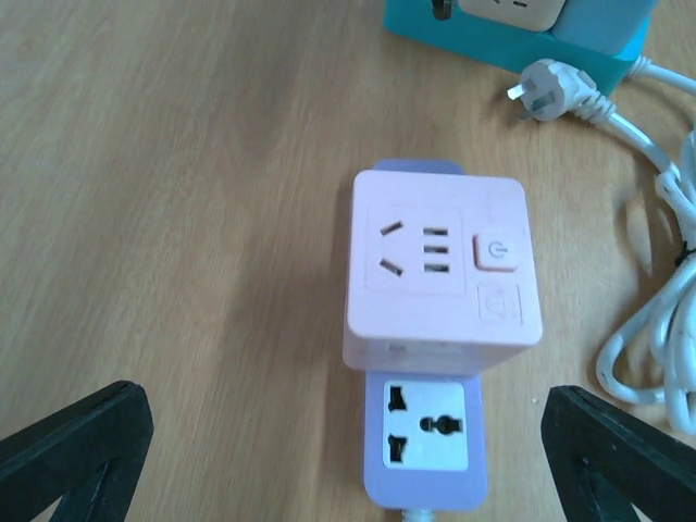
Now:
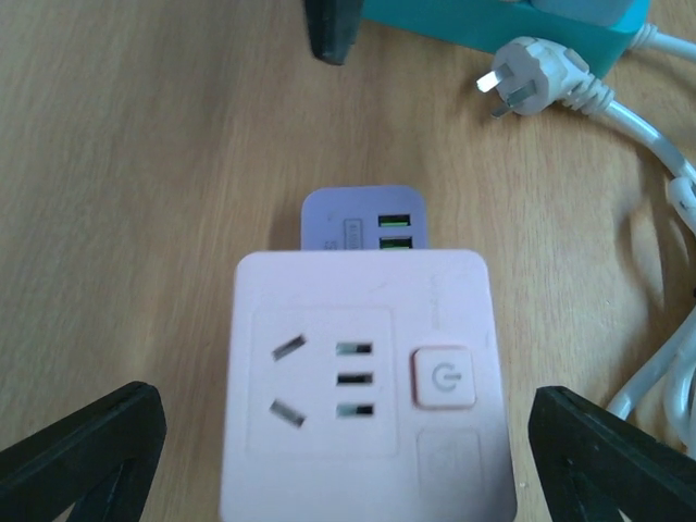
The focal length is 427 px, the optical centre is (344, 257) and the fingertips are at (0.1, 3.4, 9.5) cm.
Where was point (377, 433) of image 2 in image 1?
[451, 282]
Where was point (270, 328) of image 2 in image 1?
[378, 216]
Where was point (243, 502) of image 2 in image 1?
[363, 316]
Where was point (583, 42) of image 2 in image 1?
[592, 67]
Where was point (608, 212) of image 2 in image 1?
[608, 199]
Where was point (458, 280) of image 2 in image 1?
[504, 195]
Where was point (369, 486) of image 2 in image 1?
[446, 312]
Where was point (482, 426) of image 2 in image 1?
[521, 282]
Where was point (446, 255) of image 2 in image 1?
[496, 180]
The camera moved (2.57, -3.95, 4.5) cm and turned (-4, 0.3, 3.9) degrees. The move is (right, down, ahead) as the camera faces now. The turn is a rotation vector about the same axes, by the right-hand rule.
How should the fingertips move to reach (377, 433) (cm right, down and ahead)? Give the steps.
In image 1: (451, 282)
Lens distortion: small
With the camera's turn undone = (451, 282) rotated by (4, -0.3, -3.9) degrees = (449, 245)
Shift in y = 245 - 433 = -188 px
Pixels from centre = 245 - 257 = -12 px
Depth = (focal length * move down - pixels from centre * move ahead) / shift = (427 * (-3.95) - (-12) * 4.5) / (-188) = (-1686.65 - (-54)) / (-188) = -1632.65 / (-188) = 8.7 cm
Right of the camera = (x - centre x) * depth / focal length = (377 - 344) * 8.7 / 427 = 0.7 cm
Down from the camera = (y - centre y) * depth / focal length = (433 - 257) * 8.7 / 427 = 3.6 cm
Offset = (right, down, depth) - fingertips = (0.7, 3.6, 8.7) - (0.1, 3.4, 9.5) = (0.6, 0.2, -0.8) cm
Would the fingertips close on that exact spot? yes
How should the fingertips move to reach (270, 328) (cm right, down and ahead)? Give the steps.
In image 1: (378, 216)
Lens distortion: small
With the camera's turn undone = (378, 216) rotated by (4, -0.3, -3.9) degrees = (372, 184)
Shift in y = 184 - 328 = -144 px
Pixels from centre = 184 - 257 = -73 px
Depth = (focal length * move down - pixels from centre * move ahead) / shift = (427 * (-3.95) - (-73) * 4.5) / (-144) = (-1686.65 - (-328.5)) / (-144) = -1358.15 / (-144) = 9.4 cm
Right of the camera = (x - centre x) * depth / focal length = (270 - 344) * 9.4 / 427 = -1.6 cm
Down from the camera = (y - centre y) * depth / focal length = (328 - 257) * 9.4 / 427 = 1.6 cm
Offset = (right, down, depth) - fingertips = (-1.6, 1.6, 9.4) - (0.1, 3.4, 9.5) = (-1.7, -1.8, -0.1) cm
Would the fingertips close on that exact spot? maybe
